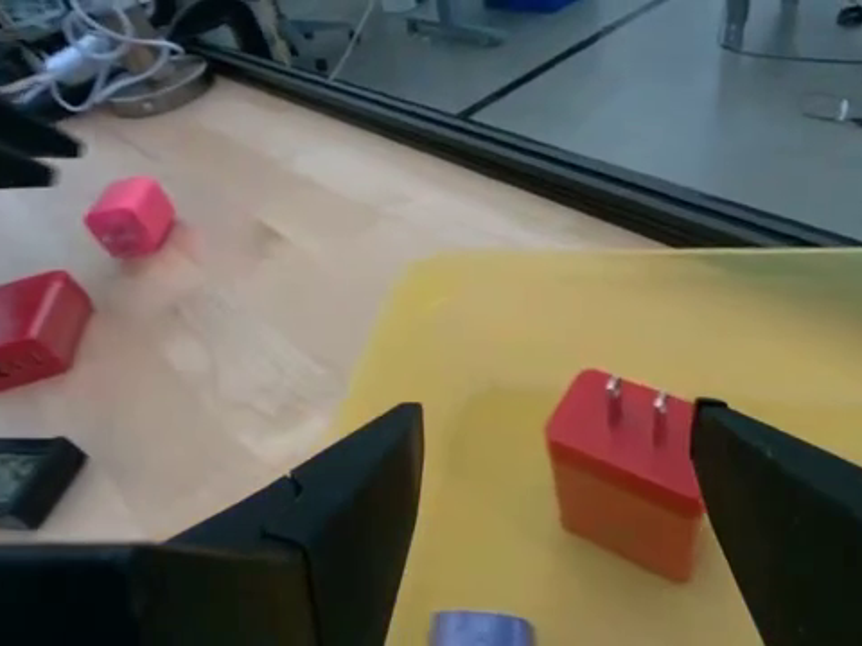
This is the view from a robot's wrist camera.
If this image is rotated 90 degrees clockwise, would the red block near <13, 349> end up below or above the gripper? above
A scanner reads this picture one horizontal line at a time, beginning with the bottom line. Which of the red block near <13, 349> or the pink block near <131, 212> does it reach first? the red block
If someone blew on the pink block near <131, 212> from the side facing away from the middle of the photo, which way would it drift in the image, left or right? right
